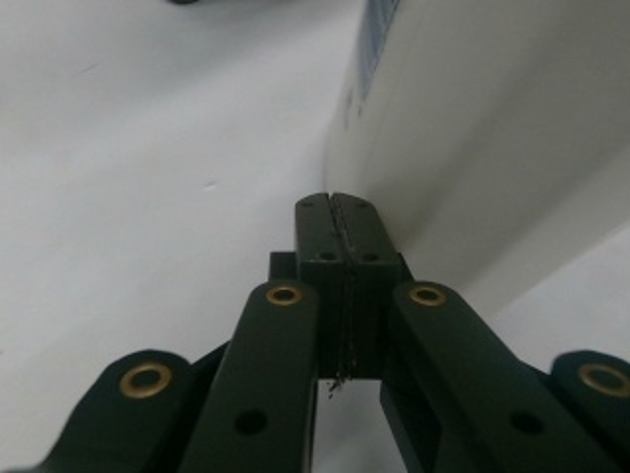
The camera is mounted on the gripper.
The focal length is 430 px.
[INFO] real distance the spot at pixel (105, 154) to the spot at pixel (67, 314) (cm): 5.4
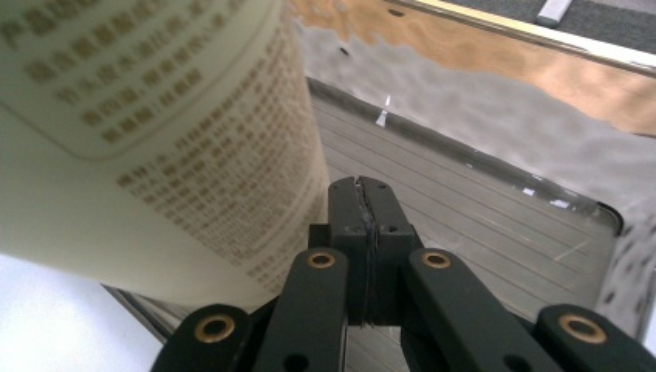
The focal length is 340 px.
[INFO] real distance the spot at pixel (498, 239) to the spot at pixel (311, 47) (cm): 15.0
